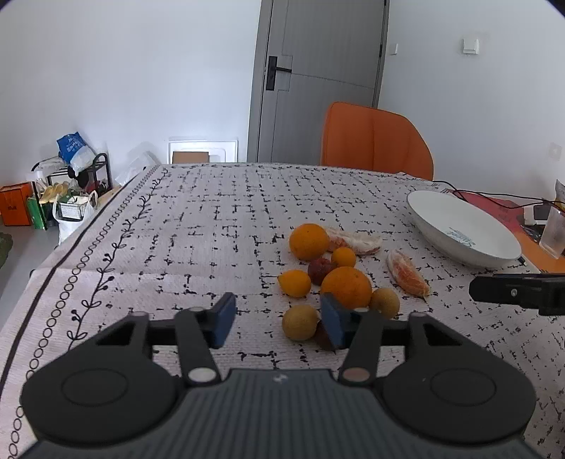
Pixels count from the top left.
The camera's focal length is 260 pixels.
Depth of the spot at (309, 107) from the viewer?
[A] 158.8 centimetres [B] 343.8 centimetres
A
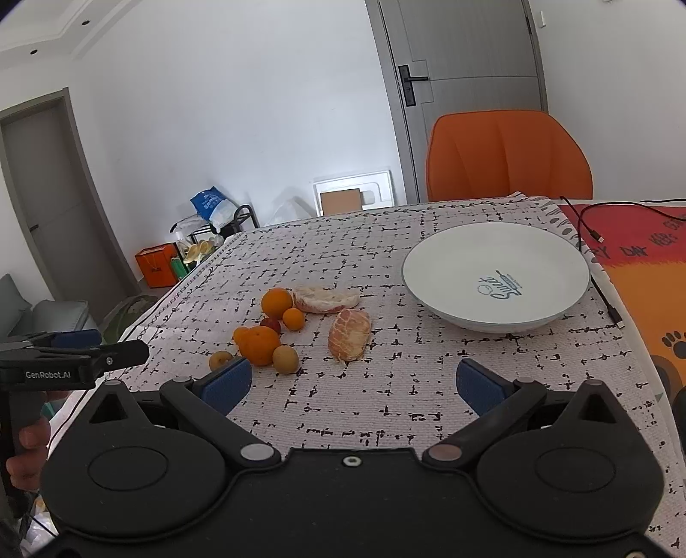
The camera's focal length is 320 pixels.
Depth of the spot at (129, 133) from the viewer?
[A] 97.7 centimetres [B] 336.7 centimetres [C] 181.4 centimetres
C
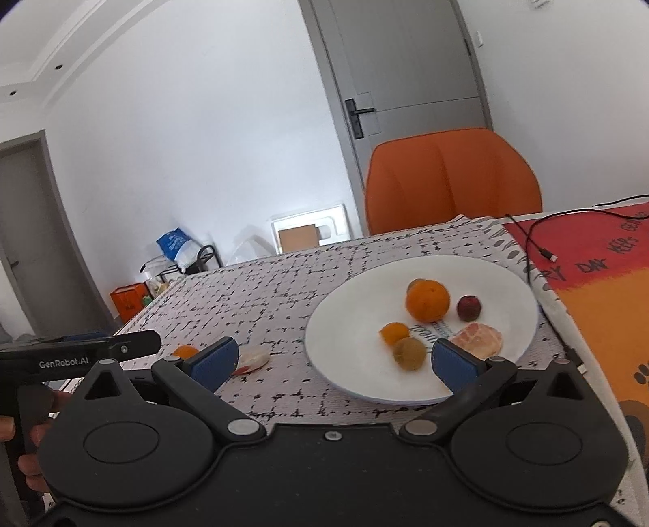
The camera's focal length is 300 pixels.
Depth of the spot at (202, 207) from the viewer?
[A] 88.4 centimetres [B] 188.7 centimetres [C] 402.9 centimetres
B
